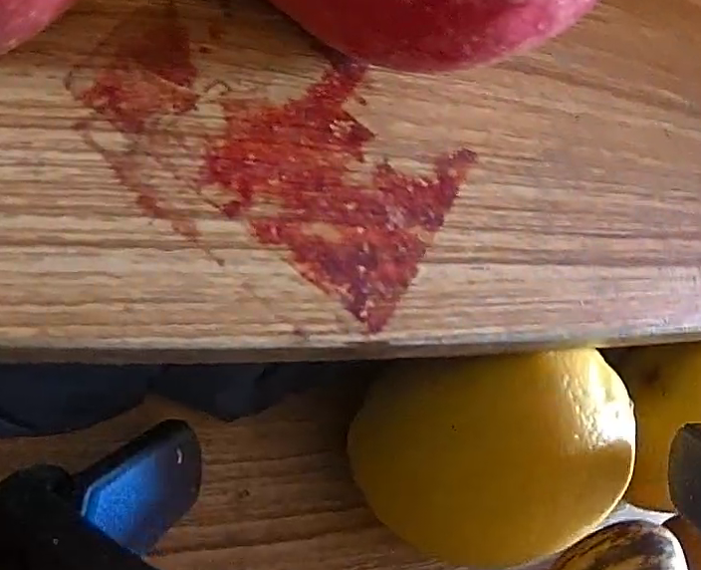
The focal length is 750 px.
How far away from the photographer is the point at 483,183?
128 mm

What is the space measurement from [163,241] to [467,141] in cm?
5.8

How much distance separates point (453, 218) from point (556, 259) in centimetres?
2.3

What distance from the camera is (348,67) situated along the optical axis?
0.12 m

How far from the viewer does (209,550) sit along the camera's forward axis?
15.2cm

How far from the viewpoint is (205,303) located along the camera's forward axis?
101mm

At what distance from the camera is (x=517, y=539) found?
0.465ft

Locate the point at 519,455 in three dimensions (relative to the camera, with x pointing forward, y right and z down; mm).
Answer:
(136, 32, 33)

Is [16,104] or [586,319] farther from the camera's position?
[586,319]

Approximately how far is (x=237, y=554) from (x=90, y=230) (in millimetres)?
90

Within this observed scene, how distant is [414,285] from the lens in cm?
11.6

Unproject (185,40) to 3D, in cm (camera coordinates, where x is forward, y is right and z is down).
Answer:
(10.9, -2.6, -3.8)

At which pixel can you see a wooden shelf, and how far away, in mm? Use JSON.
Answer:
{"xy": [627, 247], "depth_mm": 140}

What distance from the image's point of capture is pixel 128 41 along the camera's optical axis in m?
0.10

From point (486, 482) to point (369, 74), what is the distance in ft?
0.26

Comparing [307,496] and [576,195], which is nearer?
[576,195]

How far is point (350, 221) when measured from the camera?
11.4cm

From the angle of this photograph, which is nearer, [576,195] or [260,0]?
[260,0]

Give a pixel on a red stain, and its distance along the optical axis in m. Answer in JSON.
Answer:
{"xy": [309, 179], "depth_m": 0.113}
